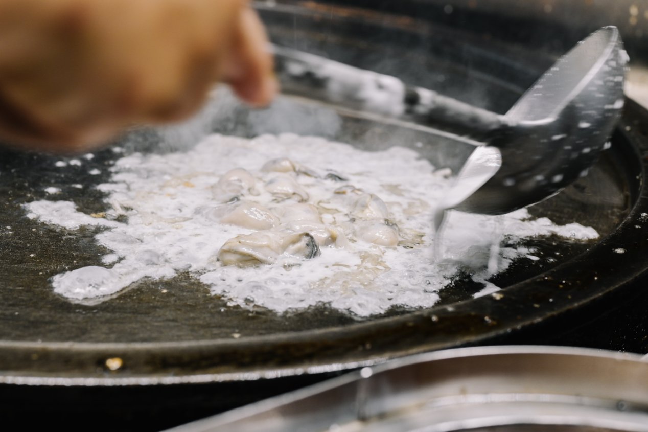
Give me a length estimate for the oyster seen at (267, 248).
My estimate is 4.8 centimeters.
